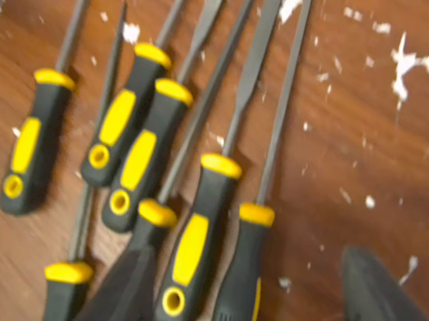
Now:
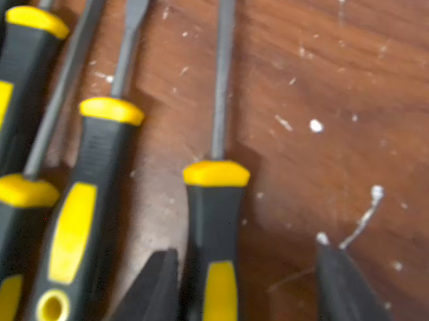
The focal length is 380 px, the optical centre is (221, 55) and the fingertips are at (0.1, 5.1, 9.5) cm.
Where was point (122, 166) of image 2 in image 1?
[224, 207]
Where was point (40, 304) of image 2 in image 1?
[165, 296]
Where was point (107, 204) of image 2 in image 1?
[214, 234]
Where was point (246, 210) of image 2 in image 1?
[309, 256]
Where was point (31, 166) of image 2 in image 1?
[162, 195]
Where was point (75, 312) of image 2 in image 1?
[188, 306]
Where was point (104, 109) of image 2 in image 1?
[218, 164]
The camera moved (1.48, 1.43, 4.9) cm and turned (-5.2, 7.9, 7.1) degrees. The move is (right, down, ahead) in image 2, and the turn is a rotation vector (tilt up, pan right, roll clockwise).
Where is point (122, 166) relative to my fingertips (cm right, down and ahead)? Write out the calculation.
In image 1: (224, 207)
Lens distortion: small
Corrected for the turn = (224, 207) rotated by (5.2, -7.9, -7.1) degrees = (188, 171)
Parallax in x = 188 - 122 = 66 px
Pixels from centre = 188 - 221 = -33 px
Depth = (focal length × move right - pixels from centre × move ahead) / parallax = (380 × 1.48 - (-33) × 4.9) / 66 = (562.4 - (-161.7)) / 66 = 724.1 / 66 = 11.0 cm
Right of the camera ≈ -2.9 cm
Down from the camera ≈ 3.0 cm
Offset = (right, down, depth) - fingertips = (-2.9, 3.0, 11.0) - (0.1, 5.1, 9.5) = (-3.0, -2.1, 1.5) cm
Is that point where the fingertips would close? no
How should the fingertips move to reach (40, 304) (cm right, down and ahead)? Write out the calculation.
In image 1: (165, 296)
Lens distortion: small
Corrected for the turn = (165, 296) rotated by (5.2, -7.9, -7.1) degrees = (142, 263)
Parallax in x = 142 - 40 = 102 px
Pixels from centre = 142 - 221 = -79 px
Depth = (focal length × move right - pixels from centre × move ahead) / parallax = (380 × 1.48 - (-79) × 4.9) / 102 = (562.4 - (-387.1)) / 102 = 949.5 / 102 = 9.3 cm
Right of the camera ≈ -4.5 cm
Down from the camera ≈ 5.7 cm
Offset = (right, down, depth) - fingertips = (-4.5, 5.7, 9.3) - (0.1, 5.1, 9.5) = (-4.6, 0.6, -0.2) cm
Is that point where the fingertips would close? maybe
